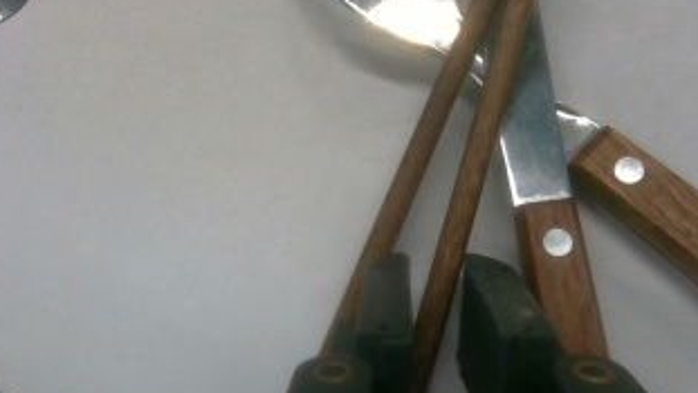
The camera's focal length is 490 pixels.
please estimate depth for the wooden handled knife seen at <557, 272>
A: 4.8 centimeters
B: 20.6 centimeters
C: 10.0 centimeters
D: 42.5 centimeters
C
